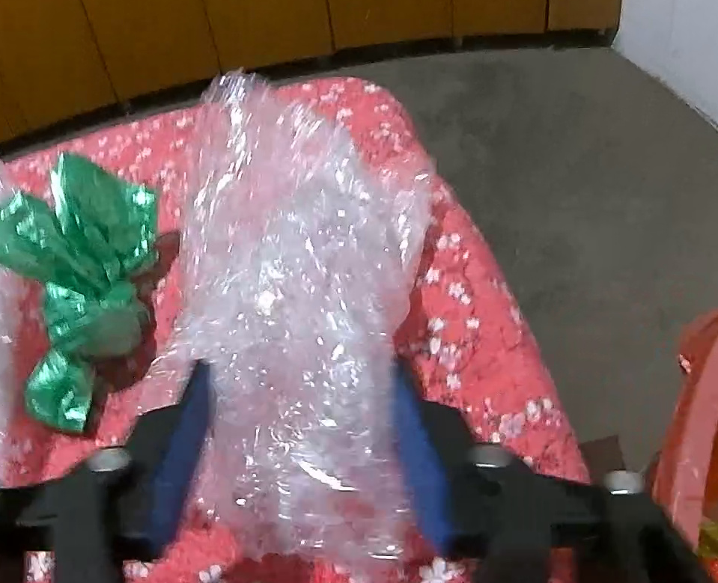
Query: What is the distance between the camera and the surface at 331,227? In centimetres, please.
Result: About 12.0 cm from the camera.
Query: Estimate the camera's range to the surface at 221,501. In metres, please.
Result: 0.100 m or so.
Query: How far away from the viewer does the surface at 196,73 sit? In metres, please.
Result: Looks like 1.315 m.
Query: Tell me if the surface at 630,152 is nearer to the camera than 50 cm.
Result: no
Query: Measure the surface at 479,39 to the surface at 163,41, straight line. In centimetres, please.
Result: About 110.7 cm apart.
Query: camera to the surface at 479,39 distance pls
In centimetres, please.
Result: It's 146.7 cm away.
